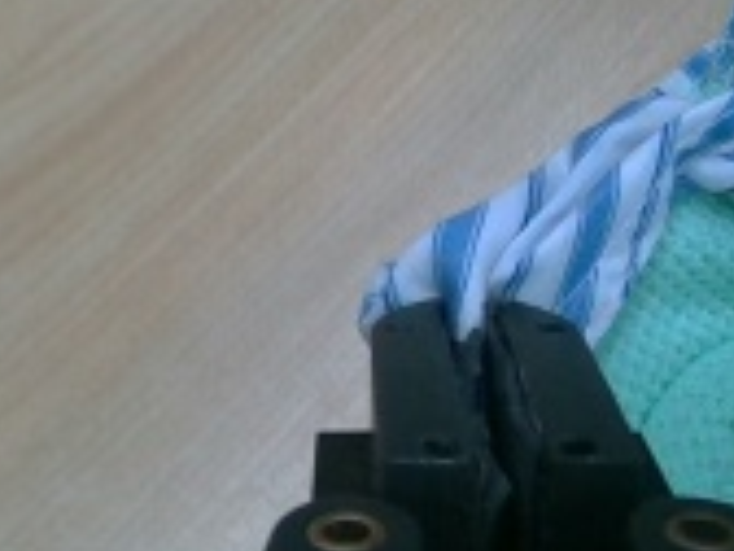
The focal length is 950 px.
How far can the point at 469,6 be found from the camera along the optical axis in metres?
0.190

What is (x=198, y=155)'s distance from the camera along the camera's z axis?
0.180 m

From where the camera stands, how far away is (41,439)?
161 millimetres

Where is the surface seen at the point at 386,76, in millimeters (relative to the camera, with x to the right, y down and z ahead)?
(4, -38, 185)

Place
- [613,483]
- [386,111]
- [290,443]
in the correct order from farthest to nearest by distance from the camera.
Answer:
[386,111] → [290,443] → [613,483]

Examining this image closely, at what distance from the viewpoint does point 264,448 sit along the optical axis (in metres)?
0.159

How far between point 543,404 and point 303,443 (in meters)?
0.087

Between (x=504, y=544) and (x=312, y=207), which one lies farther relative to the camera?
(x=312, y=207)

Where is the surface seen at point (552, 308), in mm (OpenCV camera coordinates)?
(19, 3, 97)

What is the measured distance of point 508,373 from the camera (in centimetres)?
8.5

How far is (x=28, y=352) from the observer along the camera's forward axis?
167mm

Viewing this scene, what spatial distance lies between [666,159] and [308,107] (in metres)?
0.096

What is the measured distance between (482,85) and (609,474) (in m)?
0.123

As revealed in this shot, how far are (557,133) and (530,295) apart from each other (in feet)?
0.294

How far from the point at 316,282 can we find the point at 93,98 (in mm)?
59

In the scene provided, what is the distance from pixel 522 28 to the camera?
0.615 feet

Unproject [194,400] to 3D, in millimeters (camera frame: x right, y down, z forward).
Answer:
(-30, 22, 163)

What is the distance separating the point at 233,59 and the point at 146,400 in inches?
2.73

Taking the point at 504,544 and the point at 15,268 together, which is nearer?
the point at 504,544

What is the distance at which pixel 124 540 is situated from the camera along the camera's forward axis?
155mm

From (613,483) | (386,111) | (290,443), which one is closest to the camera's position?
(613,483)

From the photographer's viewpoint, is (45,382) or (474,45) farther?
(474,45)

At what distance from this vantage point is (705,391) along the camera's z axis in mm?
112
